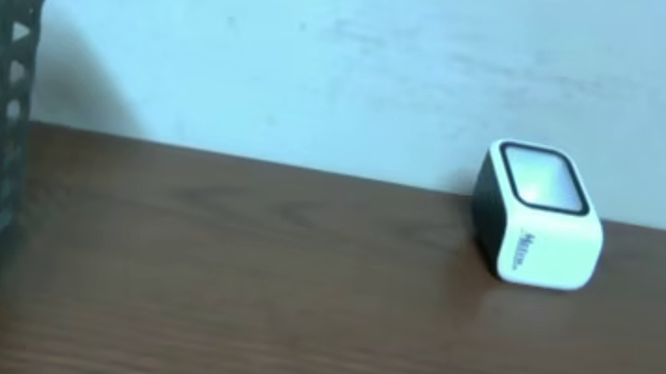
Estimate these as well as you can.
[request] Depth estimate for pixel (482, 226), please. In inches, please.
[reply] 22.1 inches
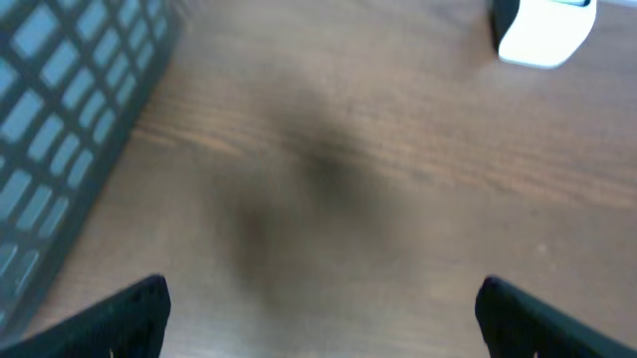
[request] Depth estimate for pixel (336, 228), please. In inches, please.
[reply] 11.2 inches
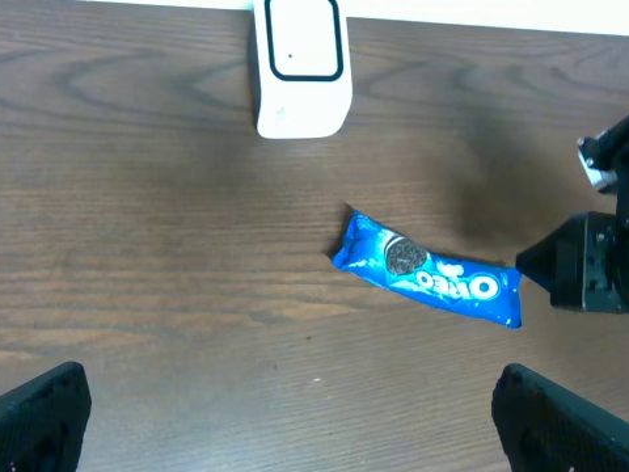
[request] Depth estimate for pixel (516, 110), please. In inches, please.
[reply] 21.5 inches
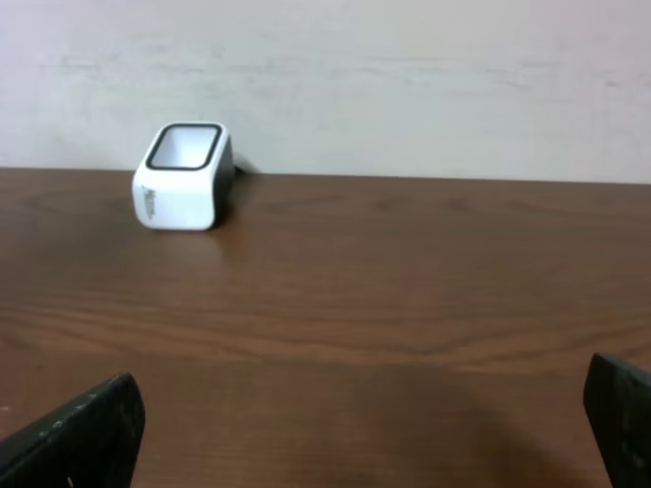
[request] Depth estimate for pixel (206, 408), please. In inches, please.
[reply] 11.5 inches
